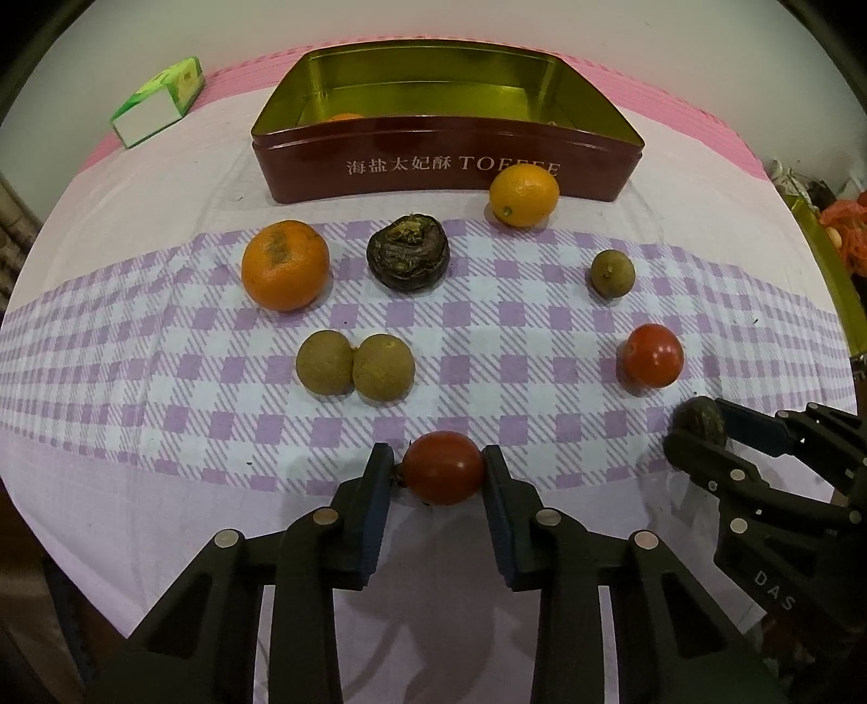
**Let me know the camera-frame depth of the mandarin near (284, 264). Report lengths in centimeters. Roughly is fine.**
approx. 12cm

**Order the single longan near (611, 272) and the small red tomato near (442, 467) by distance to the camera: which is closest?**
the small red tomato

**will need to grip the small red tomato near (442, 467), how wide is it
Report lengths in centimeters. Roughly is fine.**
approx. 3cm

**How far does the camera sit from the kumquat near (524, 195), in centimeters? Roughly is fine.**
approx. 15cm

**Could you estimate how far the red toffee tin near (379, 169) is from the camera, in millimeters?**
approx. 157mm

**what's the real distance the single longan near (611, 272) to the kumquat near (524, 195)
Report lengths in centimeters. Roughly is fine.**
approx. 6cm

